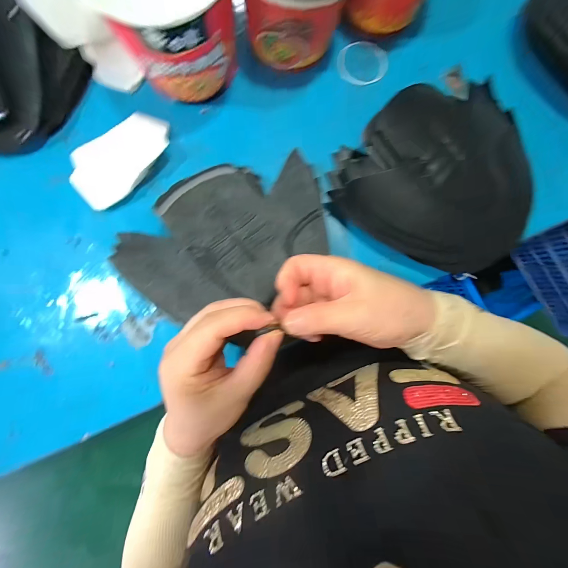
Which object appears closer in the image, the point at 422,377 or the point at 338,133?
the point at 422,377

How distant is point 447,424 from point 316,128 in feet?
1.124

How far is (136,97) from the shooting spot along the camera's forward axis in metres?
0.287

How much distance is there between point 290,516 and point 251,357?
0.328 ft

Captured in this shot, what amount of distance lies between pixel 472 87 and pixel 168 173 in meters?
0.371

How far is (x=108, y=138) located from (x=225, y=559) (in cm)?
37.0

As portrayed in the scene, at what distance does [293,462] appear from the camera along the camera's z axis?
7.19 inches

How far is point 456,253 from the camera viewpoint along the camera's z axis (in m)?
0.298

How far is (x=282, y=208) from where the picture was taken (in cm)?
25.8

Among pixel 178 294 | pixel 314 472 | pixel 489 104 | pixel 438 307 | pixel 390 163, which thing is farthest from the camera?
pixel 489 104

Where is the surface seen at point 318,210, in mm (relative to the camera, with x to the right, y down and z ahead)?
(35, -74, 259)

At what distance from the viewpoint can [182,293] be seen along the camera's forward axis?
0.793ft

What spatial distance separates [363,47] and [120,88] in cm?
28.6

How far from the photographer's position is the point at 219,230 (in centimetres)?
25.1

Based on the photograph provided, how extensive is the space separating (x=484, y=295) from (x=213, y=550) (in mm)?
1203

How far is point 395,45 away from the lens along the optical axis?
31.4 cm

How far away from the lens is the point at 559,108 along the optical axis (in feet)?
1.077

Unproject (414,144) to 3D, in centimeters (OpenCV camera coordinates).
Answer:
(13.6, -14.5, 26.6)

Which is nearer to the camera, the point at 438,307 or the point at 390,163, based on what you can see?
the point at 438,307

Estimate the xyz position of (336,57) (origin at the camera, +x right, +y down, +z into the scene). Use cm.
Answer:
(6.3, -27.1, 30.6)

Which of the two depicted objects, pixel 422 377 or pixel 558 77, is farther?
pixel 558 77

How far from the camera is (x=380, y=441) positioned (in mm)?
172

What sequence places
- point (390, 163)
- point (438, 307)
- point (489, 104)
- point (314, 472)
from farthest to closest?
1. point (489, 104)
2. point (390, 163)
3. point (438, 307)
4. point (314, 472)
